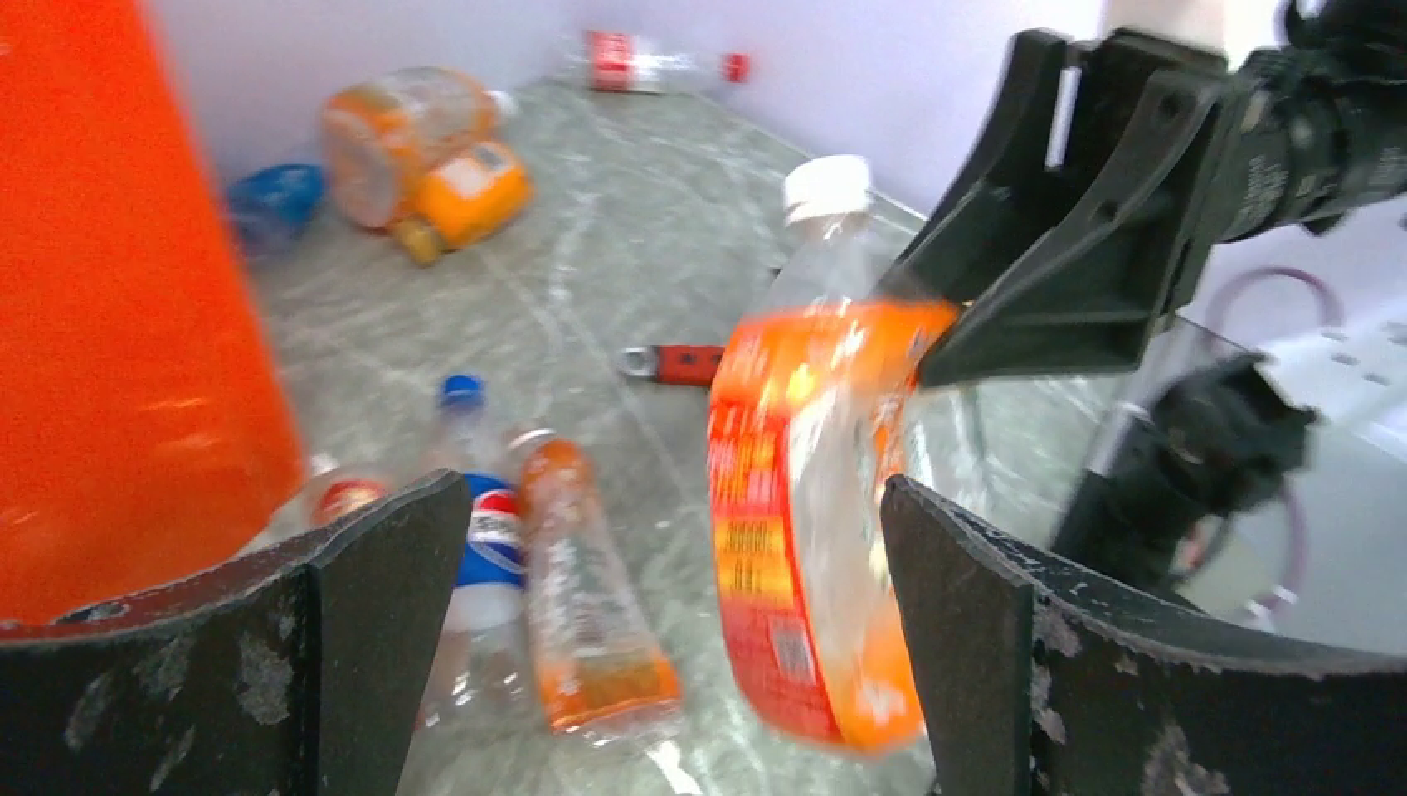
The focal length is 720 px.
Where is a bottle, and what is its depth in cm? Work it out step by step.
Position in the image: (618, 62)
Edge pixels: (567, 57), (747, 74)
Size in the image = √((747 − 567)² + (74 − 57)²) = 181 px
Real size ≈ 21.4 cm
Depth = focal length × real size / size in the image = 720 × 21.4 / 181 = 85.1 cm
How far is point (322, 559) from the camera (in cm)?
9.4
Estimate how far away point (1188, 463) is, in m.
0.463
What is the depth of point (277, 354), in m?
0.528
